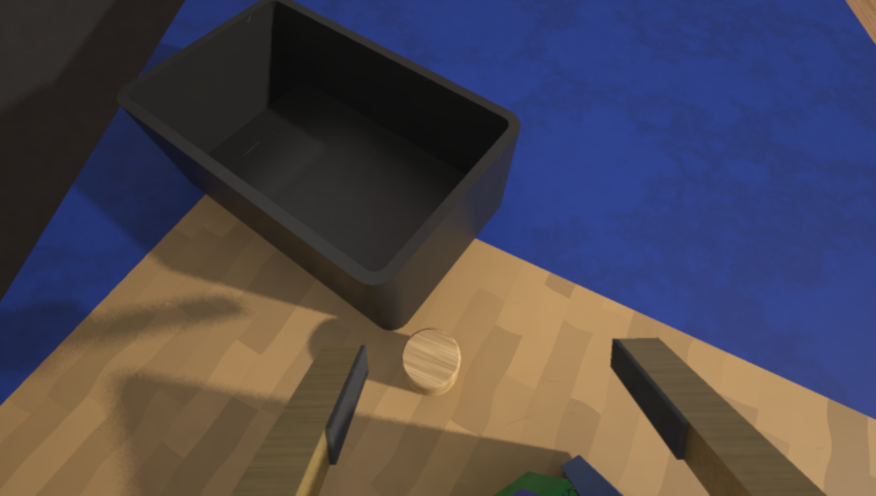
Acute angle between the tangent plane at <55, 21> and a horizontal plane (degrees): 90°
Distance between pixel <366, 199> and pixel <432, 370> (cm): 13cm
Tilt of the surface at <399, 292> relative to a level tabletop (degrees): 90°
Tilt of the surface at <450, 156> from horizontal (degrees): 90°
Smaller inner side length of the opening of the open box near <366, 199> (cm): 11cm
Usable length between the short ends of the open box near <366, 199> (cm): 19cm
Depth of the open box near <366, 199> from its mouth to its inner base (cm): 6cm
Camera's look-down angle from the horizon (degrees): 63°
